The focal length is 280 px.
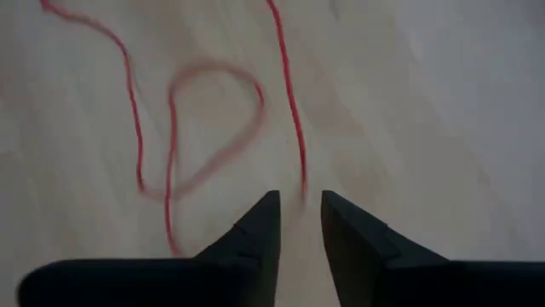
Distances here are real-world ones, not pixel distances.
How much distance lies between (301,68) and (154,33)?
0.339 ft

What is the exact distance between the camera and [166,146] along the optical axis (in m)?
0.176

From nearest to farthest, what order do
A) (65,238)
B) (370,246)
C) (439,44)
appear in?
(370,246) → (65,238) → (439,44)

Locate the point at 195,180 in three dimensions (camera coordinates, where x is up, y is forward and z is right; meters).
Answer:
(-0.016, 0.173, -0.049)

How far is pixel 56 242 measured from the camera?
0.166 metres

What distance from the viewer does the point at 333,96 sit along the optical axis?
0.596 feet

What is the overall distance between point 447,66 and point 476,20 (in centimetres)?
4.2

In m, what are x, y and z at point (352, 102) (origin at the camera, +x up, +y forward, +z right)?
(0.034, 0.181, 0.051)

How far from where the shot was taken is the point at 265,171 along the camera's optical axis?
174mm

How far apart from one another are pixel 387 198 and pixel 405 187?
14 millimetres

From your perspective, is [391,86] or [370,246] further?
[391,86]

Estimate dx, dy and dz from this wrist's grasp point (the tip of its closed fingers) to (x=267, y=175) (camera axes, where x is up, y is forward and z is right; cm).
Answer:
(0.6, 6.4, -1.5)

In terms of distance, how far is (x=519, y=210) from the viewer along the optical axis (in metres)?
0.171

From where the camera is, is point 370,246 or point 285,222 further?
point 285,222

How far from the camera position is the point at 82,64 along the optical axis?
18.4 cm

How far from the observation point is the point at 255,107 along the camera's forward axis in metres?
0.180

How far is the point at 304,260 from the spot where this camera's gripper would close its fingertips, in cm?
7.2

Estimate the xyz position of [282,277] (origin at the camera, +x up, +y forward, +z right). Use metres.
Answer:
(-0.073, 0.164, 0.005)

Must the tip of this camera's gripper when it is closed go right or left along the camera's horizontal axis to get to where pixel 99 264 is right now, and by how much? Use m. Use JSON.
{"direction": "left", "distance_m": 0.033}

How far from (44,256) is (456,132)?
0.877ft

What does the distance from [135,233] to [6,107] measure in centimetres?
12.0

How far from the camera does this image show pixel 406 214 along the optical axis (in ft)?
0.558

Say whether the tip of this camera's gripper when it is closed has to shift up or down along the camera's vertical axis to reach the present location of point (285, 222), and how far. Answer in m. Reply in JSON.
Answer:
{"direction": "down", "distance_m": 0.022}

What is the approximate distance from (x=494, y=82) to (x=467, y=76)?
1.9 cm

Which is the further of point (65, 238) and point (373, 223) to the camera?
point (65, 238)

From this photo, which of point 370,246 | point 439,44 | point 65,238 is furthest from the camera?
point 439,44

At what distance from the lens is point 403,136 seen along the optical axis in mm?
178
